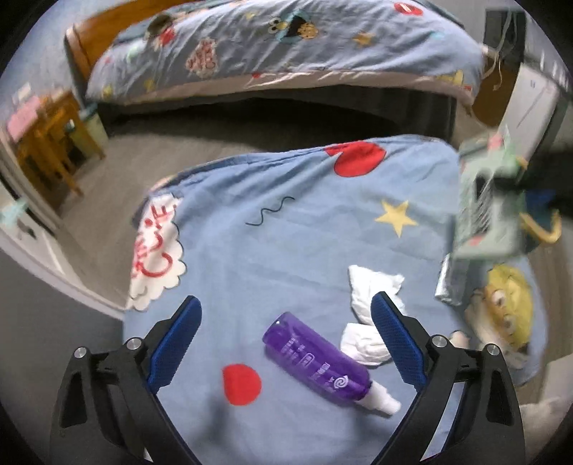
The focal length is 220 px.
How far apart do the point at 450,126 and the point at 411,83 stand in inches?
8.78

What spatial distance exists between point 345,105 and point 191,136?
1.992 feet

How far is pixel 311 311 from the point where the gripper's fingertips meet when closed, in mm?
66

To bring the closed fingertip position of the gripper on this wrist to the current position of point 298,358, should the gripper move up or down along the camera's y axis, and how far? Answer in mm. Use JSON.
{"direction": "down", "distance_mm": 52}

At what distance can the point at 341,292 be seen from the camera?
0.631ft

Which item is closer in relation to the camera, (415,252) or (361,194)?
(415,252)

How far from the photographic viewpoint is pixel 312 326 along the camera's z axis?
17.7 centimetres

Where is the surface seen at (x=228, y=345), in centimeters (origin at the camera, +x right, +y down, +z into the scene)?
(-4.9, 9.3, 16.7)

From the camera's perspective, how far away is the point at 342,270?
0.203 meters

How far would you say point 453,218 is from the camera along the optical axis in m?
0.223

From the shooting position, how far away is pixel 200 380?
0.149m

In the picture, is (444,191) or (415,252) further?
(444,191)

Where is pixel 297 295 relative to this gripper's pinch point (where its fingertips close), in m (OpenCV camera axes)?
(0.010, 0.018, 0.063)

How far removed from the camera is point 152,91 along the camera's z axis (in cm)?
69.1

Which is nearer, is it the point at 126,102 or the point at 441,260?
the point at 441,260

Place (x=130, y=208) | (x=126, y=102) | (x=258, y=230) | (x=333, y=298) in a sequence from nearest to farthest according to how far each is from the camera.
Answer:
(x=333, y=298)
(x=258, y=230)
(x=130, y=208)
(x=126, y=102)

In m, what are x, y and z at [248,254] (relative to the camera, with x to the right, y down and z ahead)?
(-0.037, 0.018, 0.215)

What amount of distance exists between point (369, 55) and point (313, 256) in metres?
0.488

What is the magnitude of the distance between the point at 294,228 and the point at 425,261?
5.85 inches

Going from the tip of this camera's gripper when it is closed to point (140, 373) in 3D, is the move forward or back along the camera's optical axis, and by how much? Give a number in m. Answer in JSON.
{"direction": "back", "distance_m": 0.080}

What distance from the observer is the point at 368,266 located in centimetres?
20.4

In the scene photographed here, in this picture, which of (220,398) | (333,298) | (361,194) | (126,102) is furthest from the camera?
(126,102)

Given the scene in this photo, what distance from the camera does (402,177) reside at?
0.263 meters

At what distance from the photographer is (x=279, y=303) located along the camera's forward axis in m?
0.190

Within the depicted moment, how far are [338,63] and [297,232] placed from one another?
1.518 ft

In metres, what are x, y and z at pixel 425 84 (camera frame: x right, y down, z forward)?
(0.284, -0.309, 0.302)

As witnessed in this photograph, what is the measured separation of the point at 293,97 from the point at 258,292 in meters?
0.613
